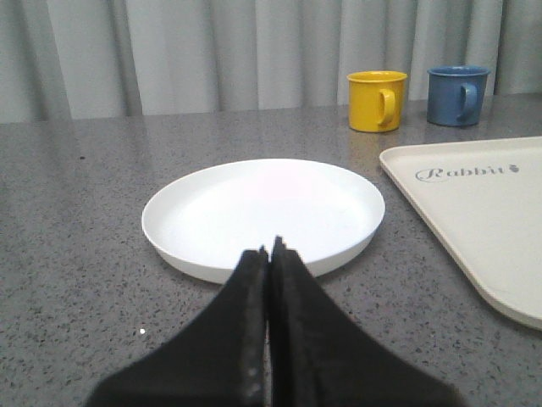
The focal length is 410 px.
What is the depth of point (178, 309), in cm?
24.7
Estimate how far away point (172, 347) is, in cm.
6.7
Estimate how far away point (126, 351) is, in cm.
21.8
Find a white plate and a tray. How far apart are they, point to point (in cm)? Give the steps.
White plate: pixel (221, 211), depth ≈ 36.5 cm
Tray: pixel (475, 191), depth ≈ 36.9 cm
Offset across the image ≈ 22.5 cm
Depth offset = 36.9 - 36.5 = 0.4 cm
Straight-line distance = √(offset across the image² + depth offset²) = √(22.5² + 0.4²) = 22.5 cm
